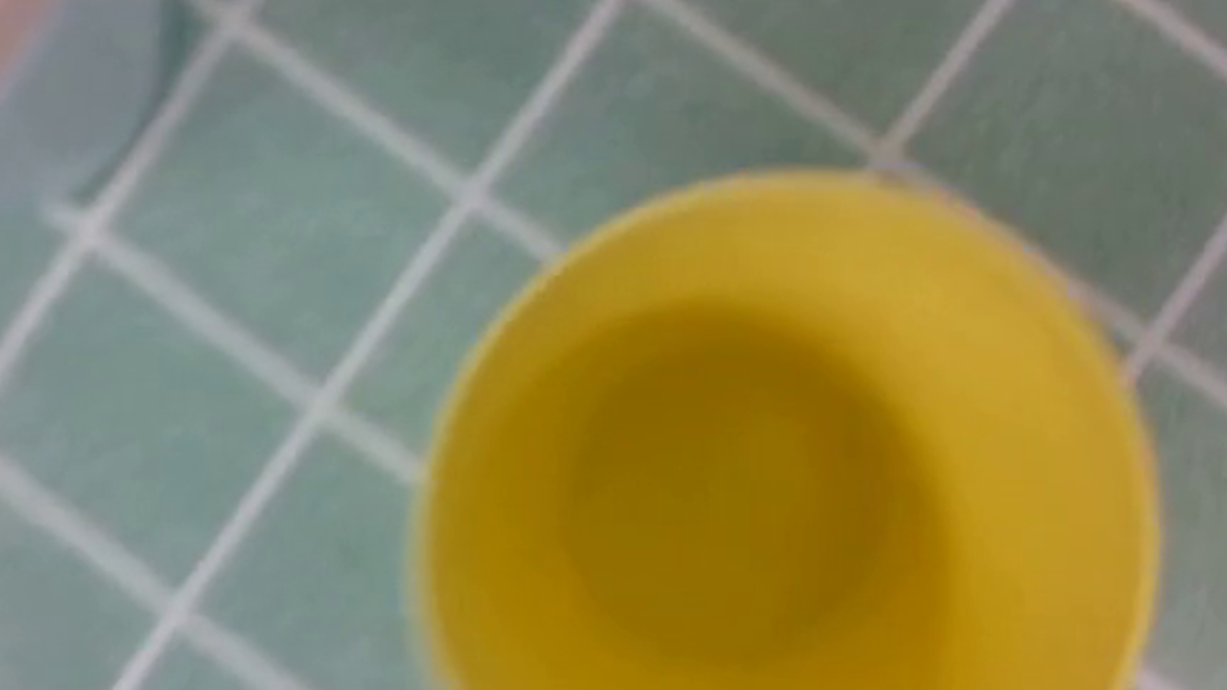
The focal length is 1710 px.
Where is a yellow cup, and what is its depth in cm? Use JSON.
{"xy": [785, 523], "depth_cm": 27.6}
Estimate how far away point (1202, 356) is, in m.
0.276
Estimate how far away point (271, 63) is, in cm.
28.6
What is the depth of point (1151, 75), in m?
0.276
